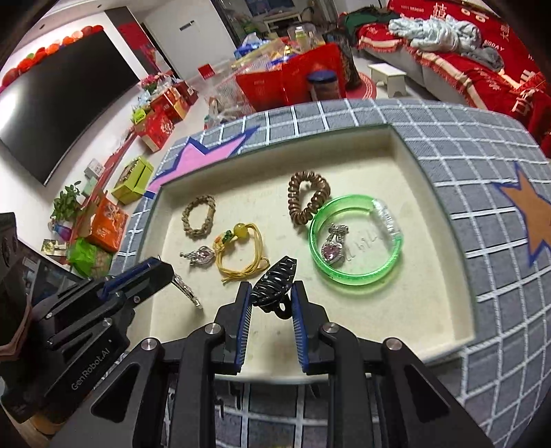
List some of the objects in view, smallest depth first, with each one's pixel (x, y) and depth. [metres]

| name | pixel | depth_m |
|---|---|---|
| white rectangular tray | [425, 303] | 0.119 |
| pink gemstone pendant | [331, 252] | 0.154 |
| green bangle bracelet | [374, 207] | 0.160 |
| yellow cord bracelet | [260, 263] | 0.178 |
| brown spiral hair tie | [298, 217] | 0.181 |
| braided brown bracelet | [206, 228] | 0.218 |
| red gift bag | [289, 85] | 0.485 |
| white stool | [393, 77] | 0.950 |
| red gift bag | [154, 130] | 1.699 |
| red gift bag | [170, 102] | 1.818 |
| red gift bag | [188, 94] | 2.109 |

